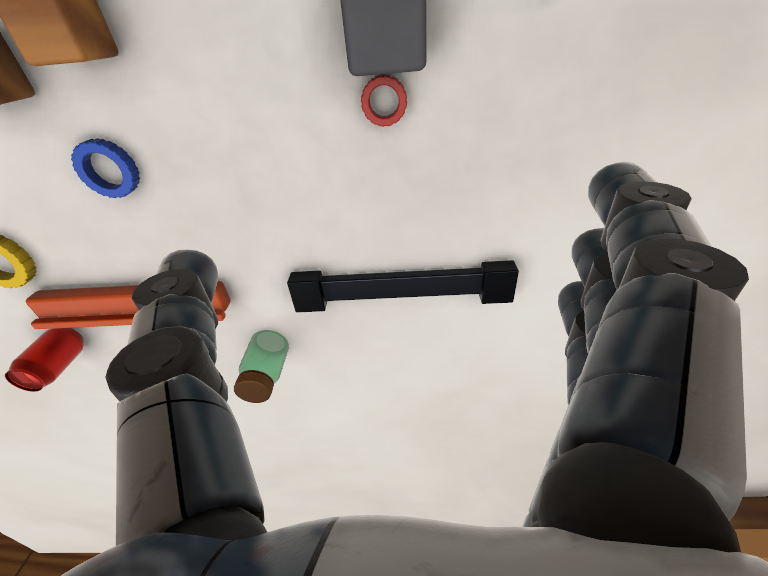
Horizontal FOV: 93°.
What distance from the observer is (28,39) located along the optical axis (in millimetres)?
274

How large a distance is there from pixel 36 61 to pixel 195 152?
0.124 metres

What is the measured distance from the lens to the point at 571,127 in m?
0.351

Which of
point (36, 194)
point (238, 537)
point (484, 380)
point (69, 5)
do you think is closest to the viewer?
point (238, 537)

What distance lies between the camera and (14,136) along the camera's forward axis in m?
0.366

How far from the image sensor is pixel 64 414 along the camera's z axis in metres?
0.667

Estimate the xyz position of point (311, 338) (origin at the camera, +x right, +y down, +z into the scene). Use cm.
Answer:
(-10.7, 7.5, 53.4)

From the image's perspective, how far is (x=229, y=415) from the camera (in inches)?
3.20

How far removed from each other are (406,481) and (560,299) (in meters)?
0.784

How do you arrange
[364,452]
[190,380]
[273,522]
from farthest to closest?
[273,522] > [364,452] > [190,380]

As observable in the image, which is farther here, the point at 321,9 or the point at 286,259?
the point at 286,259

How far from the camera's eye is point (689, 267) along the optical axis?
6.5cm

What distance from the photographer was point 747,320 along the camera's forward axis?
0.497m

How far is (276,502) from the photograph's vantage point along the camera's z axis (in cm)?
88.0

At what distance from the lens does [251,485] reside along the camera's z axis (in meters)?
0.069

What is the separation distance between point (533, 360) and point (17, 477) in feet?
3.760

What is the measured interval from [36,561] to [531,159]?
264.7 cm

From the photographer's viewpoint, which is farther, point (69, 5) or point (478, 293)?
point (478, 293)

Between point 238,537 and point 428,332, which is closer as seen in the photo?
point 238,537

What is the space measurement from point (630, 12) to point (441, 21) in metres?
0.154

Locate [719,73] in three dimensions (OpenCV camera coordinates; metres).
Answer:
(0.299, -0.191, 0.322)

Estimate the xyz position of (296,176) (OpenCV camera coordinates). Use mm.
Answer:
(-93, -119, 386)
